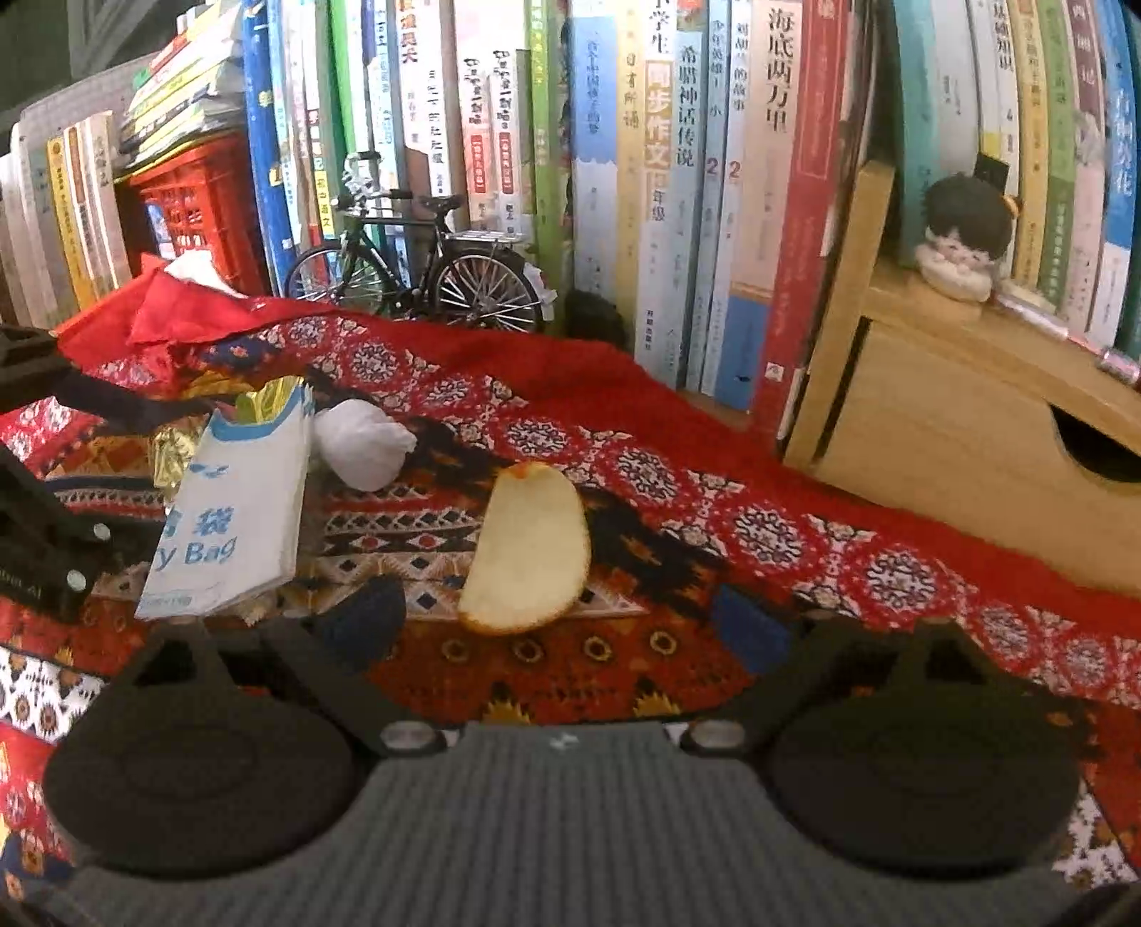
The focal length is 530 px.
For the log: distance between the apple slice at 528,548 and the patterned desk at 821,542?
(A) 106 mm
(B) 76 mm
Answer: A
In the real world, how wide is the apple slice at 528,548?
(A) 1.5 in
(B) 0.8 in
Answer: A
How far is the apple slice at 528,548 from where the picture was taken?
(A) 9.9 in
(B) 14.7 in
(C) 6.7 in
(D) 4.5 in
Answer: C
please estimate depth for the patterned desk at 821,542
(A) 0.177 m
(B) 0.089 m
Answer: A
